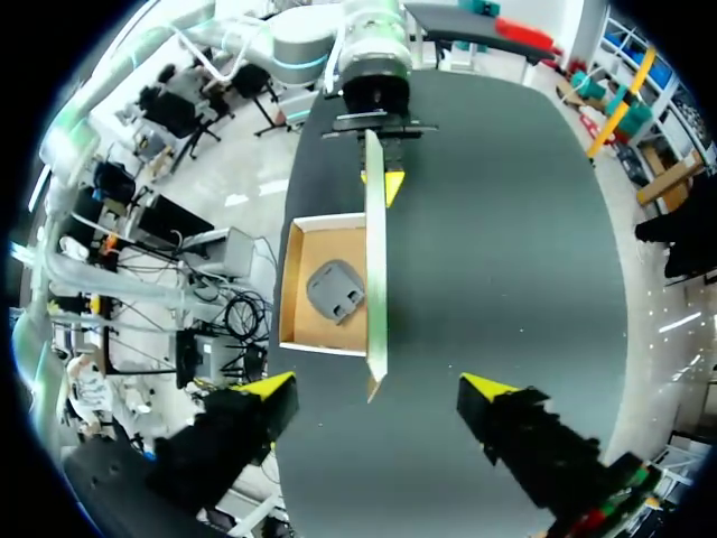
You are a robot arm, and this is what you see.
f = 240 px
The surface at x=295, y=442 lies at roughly 324 millimetres from the camera.
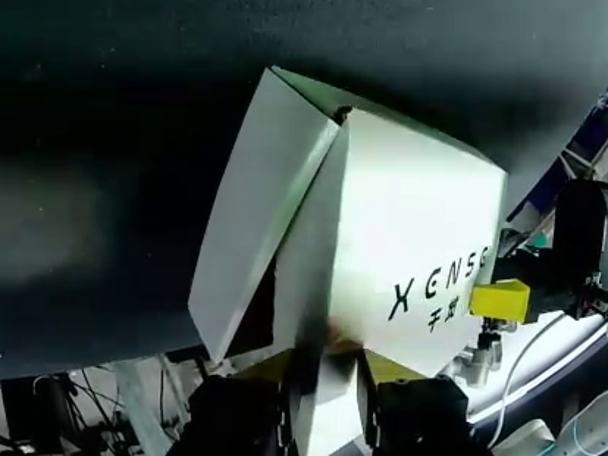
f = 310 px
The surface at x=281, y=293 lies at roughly 113 millimetres from the camera.
